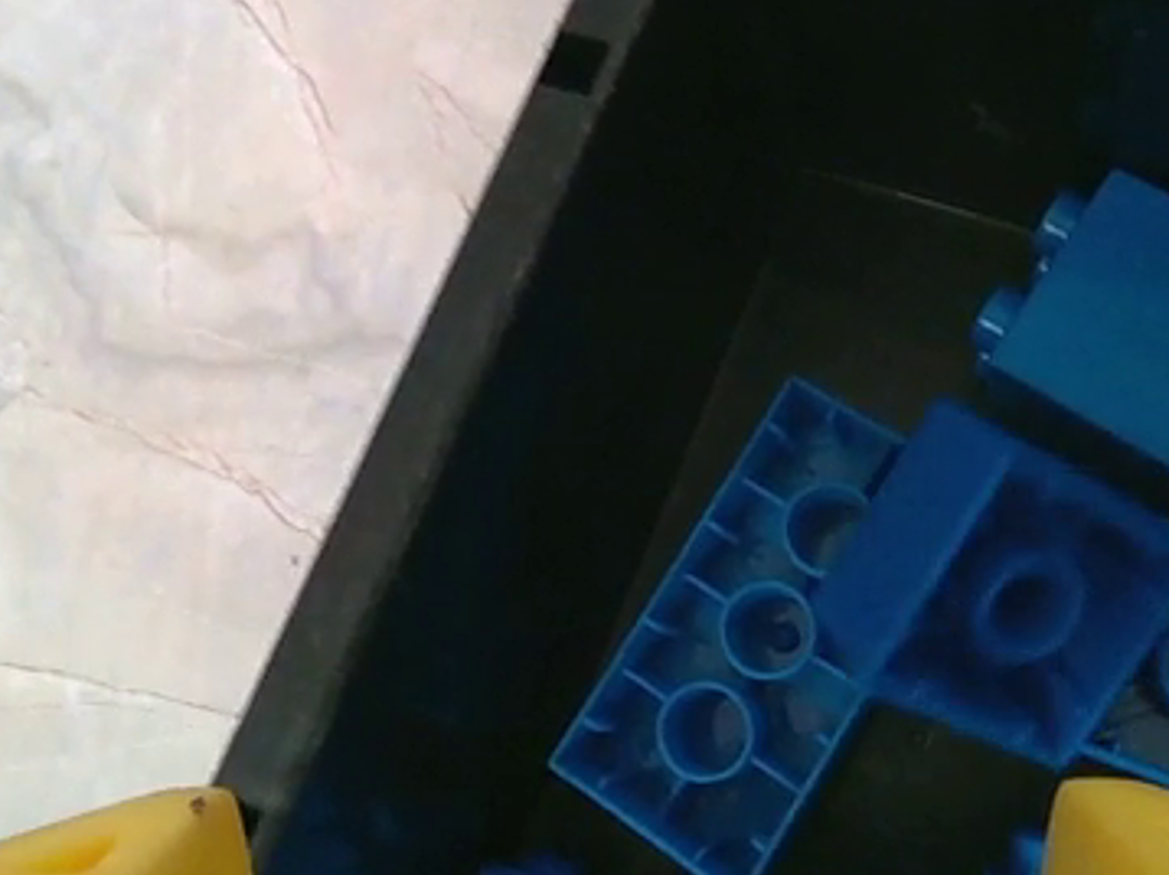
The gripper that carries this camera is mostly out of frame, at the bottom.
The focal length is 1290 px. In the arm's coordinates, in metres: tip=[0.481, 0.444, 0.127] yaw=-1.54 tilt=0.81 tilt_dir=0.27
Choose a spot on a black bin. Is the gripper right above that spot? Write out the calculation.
Black bin: at (448, 514)
Going straight down, the gripper lands at: (788, 826)
Offset right in the image ~ -0.029 m
Offset up in the image ~ 0.033 m
Image right, in the arm's axes = (cos(yaw), sin(yaw)) = (cos(-1.54), sin(-1.54)) = (0.031, -1.000)
Image up, in the arm's axes = (-sin(yaw), cos(yaw)) = (1.000, 0.031)
Move = offset right * image right + offset up * image up = -0.029 * (0.031, -1.000) + 0.033 * (1.000, 0.031) = (0.032, 0.030) m
New position = tip + move = (0.481, 0.444) + (0.032, 0.030) = (0.513, 0.474) m
Length of the move = sqrt(0.032**2 + 0.030**2) = 0.044 m
Lined up (within 0.02 m)? 0.044 >= 0.02, so no
